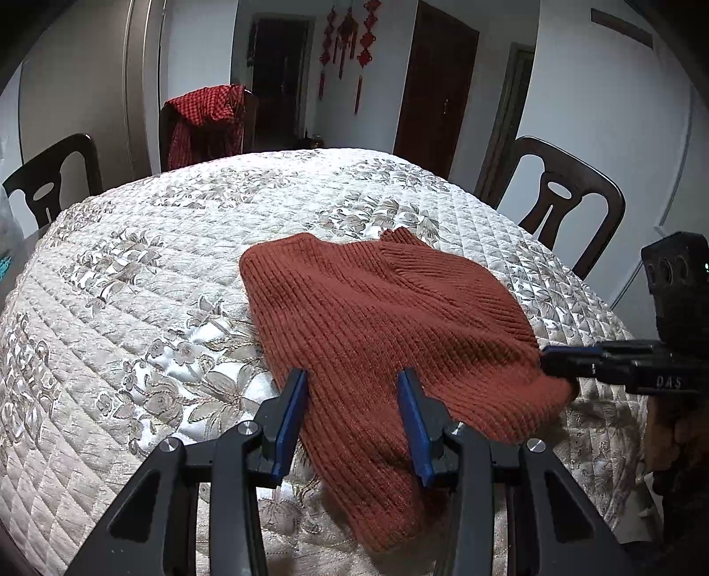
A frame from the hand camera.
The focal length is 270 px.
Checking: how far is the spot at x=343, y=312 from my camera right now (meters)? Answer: 0.144 m.
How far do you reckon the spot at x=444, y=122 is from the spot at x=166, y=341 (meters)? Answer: 3.090 m.
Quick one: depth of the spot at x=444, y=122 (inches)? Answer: 90.0 in.
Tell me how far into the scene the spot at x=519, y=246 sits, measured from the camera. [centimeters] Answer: 33.7 cm.
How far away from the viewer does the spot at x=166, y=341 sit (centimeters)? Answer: 16.6 cm.
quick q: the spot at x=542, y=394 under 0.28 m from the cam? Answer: Yes.
